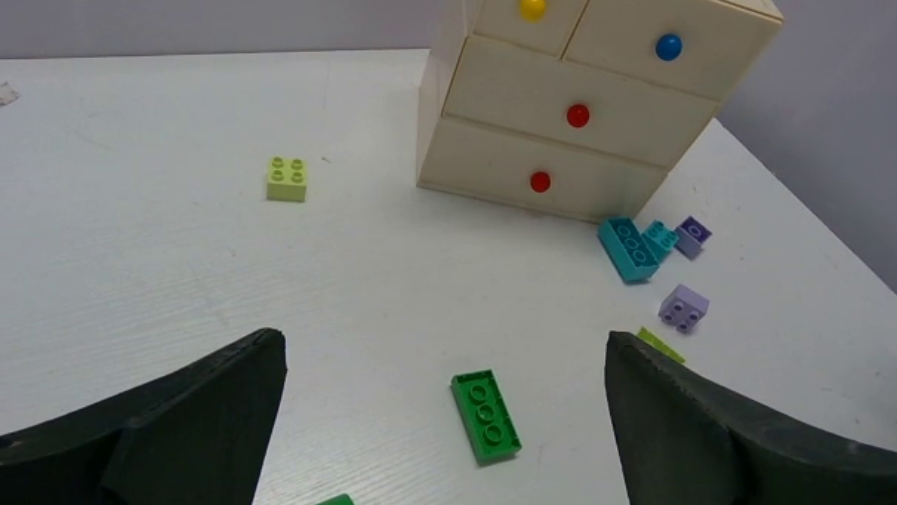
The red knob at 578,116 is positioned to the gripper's right.
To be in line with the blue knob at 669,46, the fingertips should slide 0.160 m right.
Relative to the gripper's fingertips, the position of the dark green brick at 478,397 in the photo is lower.
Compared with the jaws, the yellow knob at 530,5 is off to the right.
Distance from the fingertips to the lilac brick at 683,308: 0.431 m.
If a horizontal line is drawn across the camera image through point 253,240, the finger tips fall below it.
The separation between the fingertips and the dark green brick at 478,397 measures 0.288 m.
